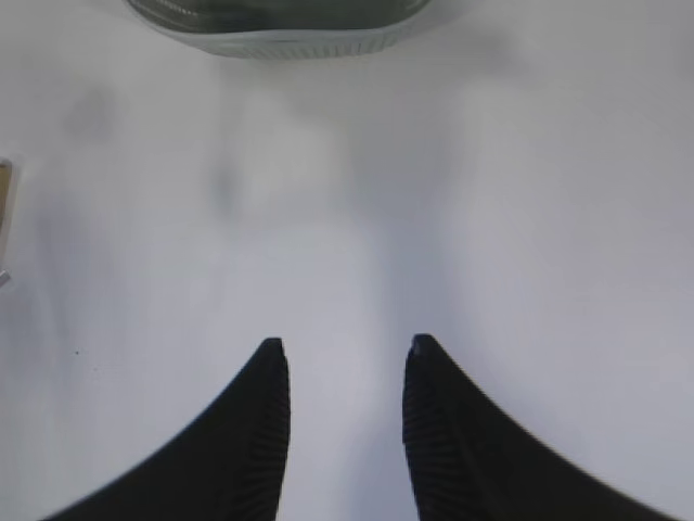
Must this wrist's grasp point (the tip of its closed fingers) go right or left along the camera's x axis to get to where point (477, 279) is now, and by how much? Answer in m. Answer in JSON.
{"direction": "right", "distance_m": 0.080}

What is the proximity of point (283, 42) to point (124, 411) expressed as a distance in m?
0.250

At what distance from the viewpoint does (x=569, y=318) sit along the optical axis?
1.080 feet

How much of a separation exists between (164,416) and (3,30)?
255mm

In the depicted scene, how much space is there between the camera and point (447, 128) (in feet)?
1.049

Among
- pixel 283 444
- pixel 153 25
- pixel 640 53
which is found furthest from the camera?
pixel 640 53

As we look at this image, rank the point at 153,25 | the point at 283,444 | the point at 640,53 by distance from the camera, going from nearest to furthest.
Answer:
the point at 283,444 < the point at 153,25 < the point at 640,53

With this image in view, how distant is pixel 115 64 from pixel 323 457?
27.4cm

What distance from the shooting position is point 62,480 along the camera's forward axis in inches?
13.68

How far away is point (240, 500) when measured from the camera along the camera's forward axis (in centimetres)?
6.9

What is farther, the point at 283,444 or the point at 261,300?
the point at 261,300

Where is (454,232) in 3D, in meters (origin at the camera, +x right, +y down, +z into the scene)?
(0.065, -0.005, 0.326)

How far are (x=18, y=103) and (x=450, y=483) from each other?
0.346 metres

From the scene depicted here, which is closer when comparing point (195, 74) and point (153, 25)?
point (153, 25)

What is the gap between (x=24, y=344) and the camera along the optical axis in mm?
339

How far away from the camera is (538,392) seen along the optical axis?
334 millimetres

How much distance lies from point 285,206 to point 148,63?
118mm

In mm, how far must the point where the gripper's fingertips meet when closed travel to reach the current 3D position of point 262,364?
25

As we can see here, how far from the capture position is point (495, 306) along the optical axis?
329 millimetres

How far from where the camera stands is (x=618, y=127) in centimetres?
31.8

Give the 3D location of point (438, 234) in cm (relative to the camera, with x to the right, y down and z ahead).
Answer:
(5.5, -0.3, 32.6)

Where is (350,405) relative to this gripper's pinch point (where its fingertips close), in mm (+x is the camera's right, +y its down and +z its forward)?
(2, 79, 217)

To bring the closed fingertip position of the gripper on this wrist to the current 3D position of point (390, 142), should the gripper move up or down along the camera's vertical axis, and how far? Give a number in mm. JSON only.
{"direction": "up", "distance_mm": 84}

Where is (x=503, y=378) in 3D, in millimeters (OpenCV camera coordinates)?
(96, 86, 334)

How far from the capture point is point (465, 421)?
8.2 centimetres

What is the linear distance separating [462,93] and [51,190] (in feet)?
0.842

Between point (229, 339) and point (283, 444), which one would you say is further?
point (229, 339)
